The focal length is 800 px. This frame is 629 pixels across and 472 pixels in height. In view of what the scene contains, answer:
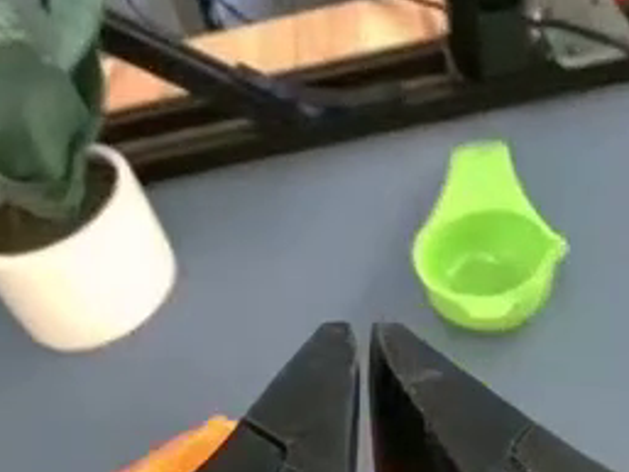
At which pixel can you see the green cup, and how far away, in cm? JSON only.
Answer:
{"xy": [485, 255], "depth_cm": 41.1}

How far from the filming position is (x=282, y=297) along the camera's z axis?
441 mm

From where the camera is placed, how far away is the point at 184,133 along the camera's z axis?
1.854 ft

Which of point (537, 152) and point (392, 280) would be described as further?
point (537, 152)

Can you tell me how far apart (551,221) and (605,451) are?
139mm

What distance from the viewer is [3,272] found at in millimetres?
412

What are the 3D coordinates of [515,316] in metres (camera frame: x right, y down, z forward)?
(0.093, 0.037, 0.373)

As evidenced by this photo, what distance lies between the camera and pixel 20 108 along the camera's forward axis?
365 millimetres

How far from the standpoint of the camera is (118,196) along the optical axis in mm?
425

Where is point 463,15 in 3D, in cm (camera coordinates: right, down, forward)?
(9.1, -13.5, 49.0)

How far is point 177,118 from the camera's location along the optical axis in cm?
56.7

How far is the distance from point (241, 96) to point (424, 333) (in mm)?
199

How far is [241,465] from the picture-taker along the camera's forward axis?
2.67 inches

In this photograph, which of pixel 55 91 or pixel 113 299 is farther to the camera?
pixel 113 299

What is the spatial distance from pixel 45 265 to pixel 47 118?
0.08 meters

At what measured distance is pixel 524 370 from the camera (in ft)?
1.22

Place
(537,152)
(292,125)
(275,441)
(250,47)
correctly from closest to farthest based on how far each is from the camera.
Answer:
(275,441), (537,152), (292,125), (250,47)

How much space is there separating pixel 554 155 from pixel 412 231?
0.10 meters
